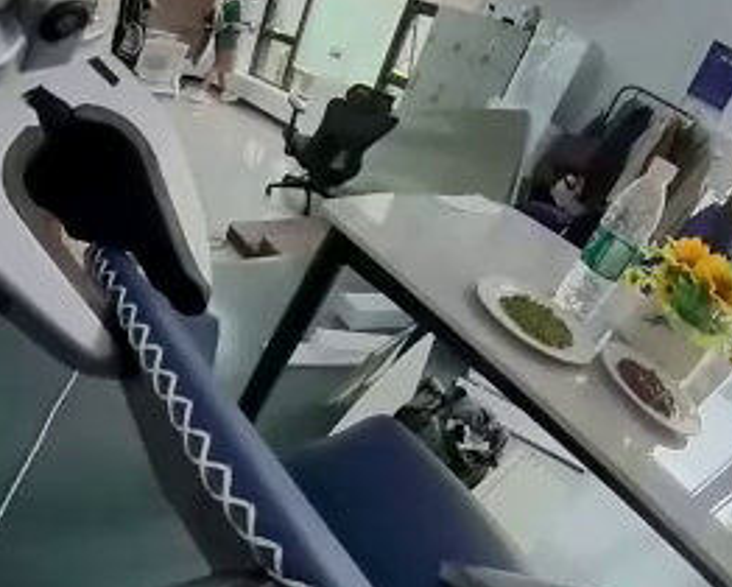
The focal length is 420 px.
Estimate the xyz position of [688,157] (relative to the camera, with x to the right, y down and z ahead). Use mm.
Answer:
(2121, -960, 2396)

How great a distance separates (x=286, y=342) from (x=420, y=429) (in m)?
0.70

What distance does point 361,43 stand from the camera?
15.534 ft

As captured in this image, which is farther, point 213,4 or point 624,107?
point 213,4

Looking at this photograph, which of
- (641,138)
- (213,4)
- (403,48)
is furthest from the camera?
(213,4)

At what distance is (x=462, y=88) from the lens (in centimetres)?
333.3

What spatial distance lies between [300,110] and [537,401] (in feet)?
10.27

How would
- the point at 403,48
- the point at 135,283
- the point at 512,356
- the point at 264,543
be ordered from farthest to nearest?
the point at 403,48, the point at 512,356, the point at 135,283, the point at 264,543

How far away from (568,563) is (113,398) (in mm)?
1440

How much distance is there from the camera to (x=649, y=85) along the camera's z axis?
271.7cm

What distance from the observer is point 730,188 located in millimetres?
2328

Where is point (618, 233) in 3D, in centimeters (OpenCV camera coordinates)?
(31.4, -8.2, 48.7)

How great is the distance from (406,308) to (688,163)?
9.765 ft

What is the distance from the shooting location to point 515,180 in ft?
9.82

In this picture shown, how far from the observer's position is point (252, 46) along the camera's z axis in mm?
5854

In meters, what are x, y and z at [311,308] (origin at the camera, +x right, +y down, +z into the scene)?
(-0.081, 0.022, 0.622)

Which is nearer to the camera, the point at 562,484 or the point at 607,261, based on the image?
the point at 607,261

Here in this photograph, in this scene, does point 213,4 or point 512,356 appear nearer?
point 512,356

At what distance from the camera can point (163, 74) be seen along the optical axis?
12.160ft

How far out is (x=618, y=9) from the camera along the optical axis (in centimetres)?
275.5

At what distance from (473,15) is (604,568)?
12.483 feet

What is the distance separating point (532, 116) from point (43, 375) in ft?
10.83

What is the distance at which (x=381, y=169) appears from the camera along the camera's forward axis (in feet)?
11.83
